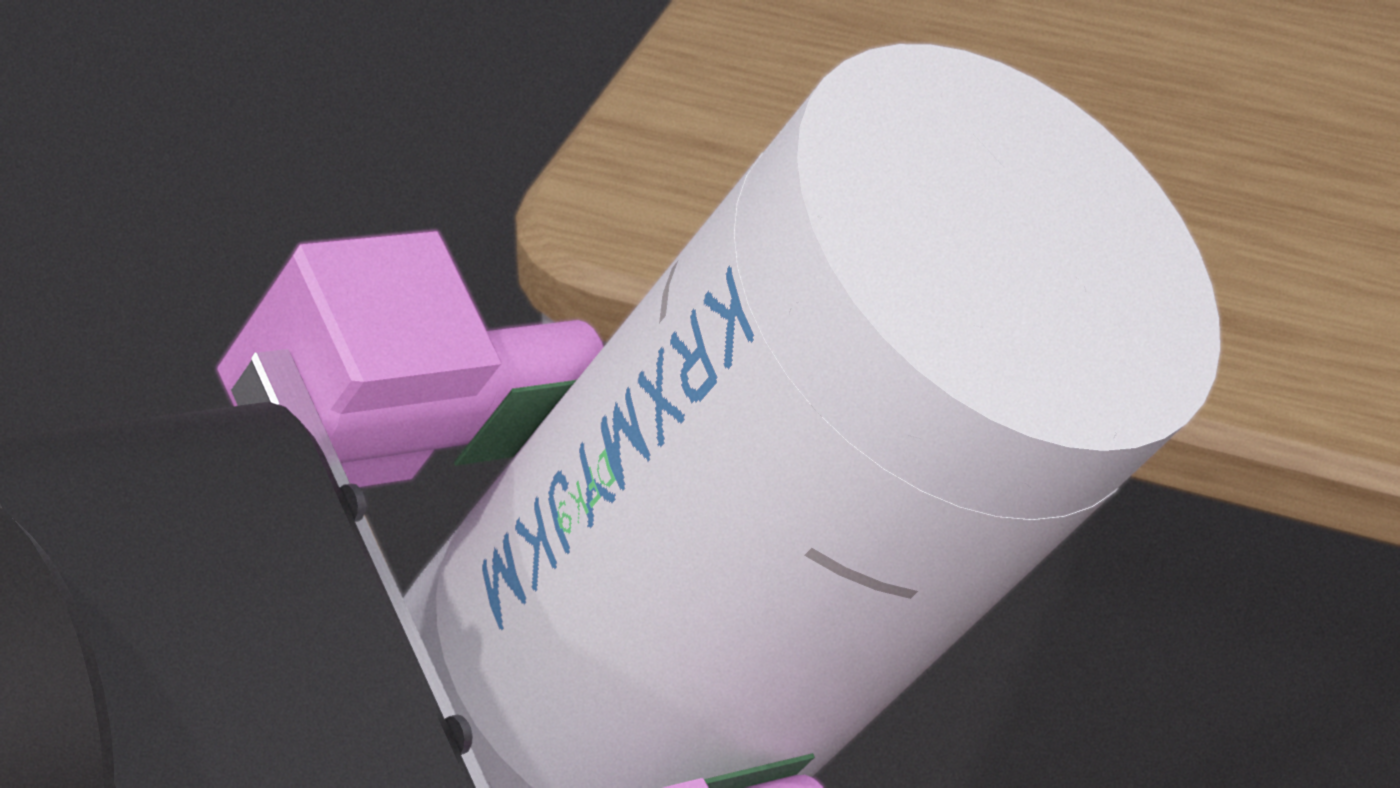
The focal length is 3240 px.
Prompt: Ranking pixel [707, 554] and pixel [150, 34] by distance from the camera, which comes out farther?
1: pixel [150, 34]
2: pixel [707, 554]
Response: 1: pixel [150, 34]

Prompt: Ranking pixel [933, 40] and pixel [968, 451] by distance from the camera, which comes out farther?
1: pixel [968, 451]
2: pixel [933, 40]
Response: 2: pixel [933, 40]

Prompt: Ranking pixel [1273, 683] and pixel [941, 81] by distance from the camera, which comes out farther?
1: pixel [941, 81]
2: pixel [1273, 683]
Response: 2: pixel [1273, 683]

Prompt: How far is pixel [150, 34] located from pixel [656, 319]?
1: 115.4 cm
2: 82.3 cm
3: 161.8 cm
Response: 3: 161.8 cm

Prompt: Let me check the distance from pixel [933, 40] to pixel [1273, 683].
1: 25.4 cm
2: 52.4 cm
3: 108.1 cm
Response: 2: 52.4 cm

Prompt: Find the depth of pixel [656, 319].
1: 19.8 cm
2: 28.2 cm
3: 40.0 cm
Response: 3: 40.0 cm

